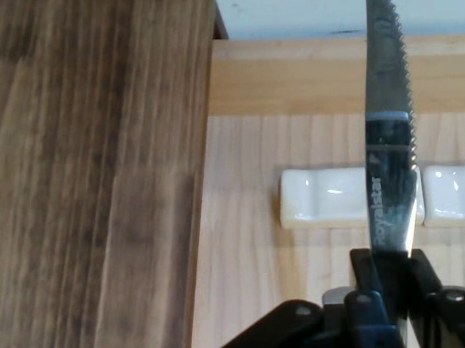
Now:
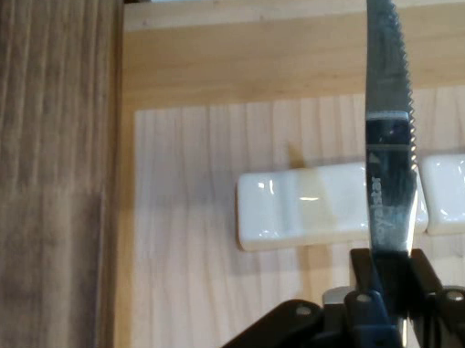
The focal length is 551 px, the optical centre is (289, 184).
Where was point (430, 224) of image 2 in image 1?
[426, 218]
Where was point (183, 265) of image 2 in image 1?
[235, 236]
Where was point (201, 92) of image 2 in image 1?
[258, 105]
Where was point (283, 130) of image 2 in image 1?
[318, 138]
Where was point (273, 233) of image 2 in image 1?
[306, 216]
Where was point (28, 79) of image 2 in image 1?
[147, 91]
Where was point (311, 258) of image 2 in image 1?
[333, 237]
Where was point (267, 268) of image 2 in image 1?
[299, 243]
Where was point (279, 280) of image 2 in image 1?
[307, 254]
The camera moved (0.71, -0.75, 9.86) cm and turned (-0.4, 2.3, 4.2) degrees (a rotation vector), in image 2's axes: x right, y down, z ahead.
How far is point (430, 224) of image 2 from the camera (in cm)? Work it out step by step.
Match in image 1: (426, 218)
Lens distortion: small
Corrected for the turn = (426, 218) rotated by (0.4, -2.3, -4.2) degrees = (405, 205)
Disparity in x = 405 - 430 = -25 px
Pixels from centre = 405 - 289 = 116 px
Depth = (focal length · move right - pixels from centre · move ahead) / disparity = (551 · 0.71 - 116 · 9.86) / (-25) = (391.21 - 1143.76) / (-25) = -752.55 / (-25) = 30.1 cm
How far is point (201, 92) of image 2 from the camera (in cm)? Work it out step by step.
Match in image 1: (258, 105)
Lens distortion: small
Corrected for the turn = (258, 105) rotated by (0.4, -2.3, -4.2) degrees = (230, 104)
Disparity in x = 230 - 201 = 29 px
Pixels from centre = 230 - 289 = -59 px
Depth = (focal length · move right - pixels from centre · move ahead) / disparity = (551 · 0.71 - (-59) · 9.86) / 29 = (391.21 - (-581.74)) / 29 = 972.95 / 29 = 33.6 cm
